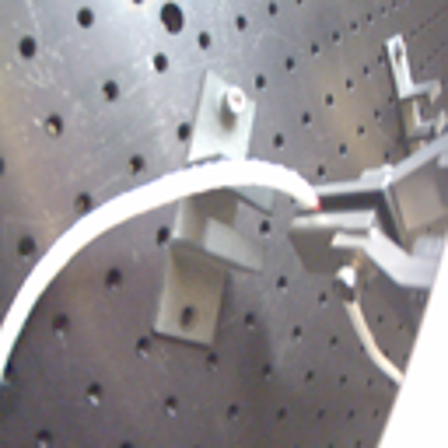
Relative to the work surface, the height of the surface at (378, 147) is 0.0 cm.
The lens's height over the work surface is 13.3 cm.
